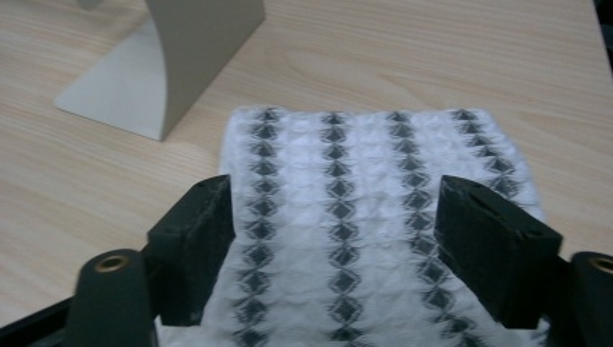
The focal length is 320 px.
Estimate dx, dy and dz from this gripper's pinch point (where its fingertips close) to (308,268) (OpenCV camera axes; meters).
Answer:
(-0.008, 0.035, 0.024)

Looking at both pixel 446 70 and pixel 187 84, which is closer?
pixel 187 84

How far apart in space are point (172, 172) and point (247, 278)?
0.071m

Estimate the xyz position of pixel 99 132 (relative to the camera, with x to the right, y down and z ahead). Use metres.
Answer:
(-0.120, -0.024, 0.181)

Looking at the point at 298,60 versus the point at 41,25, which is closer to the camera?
the point at 298,60

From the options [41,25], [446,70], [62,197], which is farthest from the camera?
[41,25]

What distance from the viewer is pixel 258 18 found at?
23.8cm

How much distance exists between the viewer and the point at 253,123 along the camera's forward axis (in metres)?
0.181

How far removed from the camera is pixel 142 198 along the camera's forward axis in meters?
0.156

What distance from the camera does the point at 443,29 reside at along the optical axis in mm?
239

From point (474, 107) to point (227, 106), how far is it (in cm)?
15.1

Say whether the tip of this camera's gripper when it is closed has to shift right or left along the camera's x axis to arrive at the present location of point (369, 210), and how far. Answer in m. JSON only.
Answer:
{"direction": "right", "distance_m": 0.022}

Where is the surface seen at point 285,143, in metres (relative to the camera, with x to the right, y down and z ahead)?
(-0.011, -0.016, 0.173)

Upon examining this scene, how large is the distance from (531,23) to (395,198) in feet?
0.673

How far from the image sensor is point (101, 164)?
16.8 cm

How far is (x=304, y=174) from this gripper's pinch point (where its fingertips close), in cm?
5.2

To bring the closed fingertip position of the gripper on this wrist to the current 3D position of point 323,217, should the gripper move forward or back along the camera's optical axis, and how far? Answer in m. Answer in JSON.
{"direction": "forward", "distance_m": 0.038}

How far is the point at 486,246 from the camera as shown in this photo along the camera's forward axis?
2.89 inches

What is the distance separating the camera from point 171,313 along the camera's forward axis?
68 millimetres

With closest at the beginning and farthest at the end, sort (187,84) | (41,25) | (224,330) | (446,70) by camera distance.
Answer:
(224,330)
(187,84)
(446,70)
(41,25)

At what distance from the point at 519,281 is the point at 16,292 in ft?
0.592

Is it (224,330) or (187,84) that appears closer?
(224,330)

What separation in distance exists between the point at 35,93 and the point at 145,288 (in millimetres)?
218

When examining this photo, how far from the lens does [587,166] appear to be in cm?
16.6

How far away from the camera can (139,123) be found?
7.26 inches

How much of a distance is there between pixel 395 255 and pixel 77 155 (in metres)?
0.175

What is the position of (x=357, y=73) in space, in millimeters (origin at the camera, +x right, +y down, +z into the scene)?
(35, -67, 210)
